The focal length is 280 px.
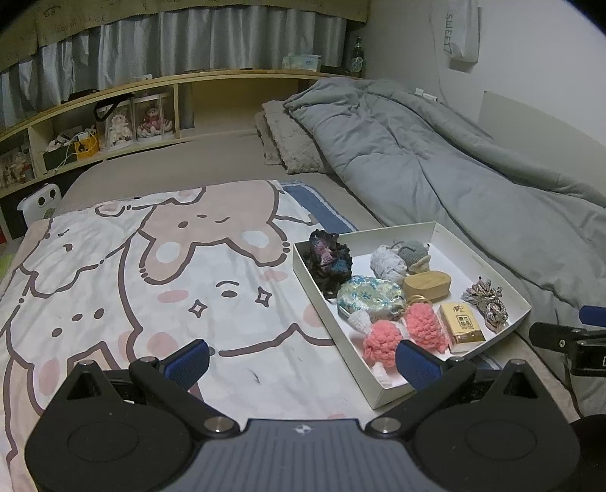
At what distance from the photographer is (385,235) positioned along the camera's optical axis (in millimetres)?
501

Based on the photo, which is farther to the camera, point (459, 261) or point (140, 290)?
point (459, 261)

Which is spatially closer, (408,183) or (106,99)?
(408,183)

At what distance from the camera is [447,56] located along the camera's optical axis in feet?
2.64

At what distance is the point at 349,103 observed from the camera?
822 mm

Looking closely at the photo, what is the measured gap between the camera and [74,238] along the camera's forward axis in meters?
0.48

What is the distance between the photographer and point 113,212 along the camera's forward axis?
0.56m

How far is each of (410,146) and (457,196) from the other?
0.28 meters

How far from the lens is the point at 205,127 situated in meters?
1.19

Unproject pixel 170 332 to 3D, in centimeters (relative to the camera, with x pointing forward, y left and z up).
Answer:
(34.2, 17.5, -7.6)

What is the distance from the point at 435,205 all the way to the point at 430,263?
0.483 ft

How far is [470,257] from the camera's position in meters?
0.46

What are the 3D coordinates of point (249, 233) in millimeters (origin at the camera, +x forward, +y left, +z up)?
(535, 102, 81)

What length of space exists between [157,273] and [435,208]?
0.56 m

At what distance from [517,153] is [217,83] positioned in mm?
1314

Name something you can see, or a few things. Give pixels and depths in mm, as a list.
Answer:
- cartoon-print blanket (152, 273): 427 mm

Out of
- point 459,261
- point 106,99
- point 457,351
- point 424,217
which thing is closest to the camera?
point 457,351

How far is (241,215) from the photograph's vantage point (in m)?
0.58
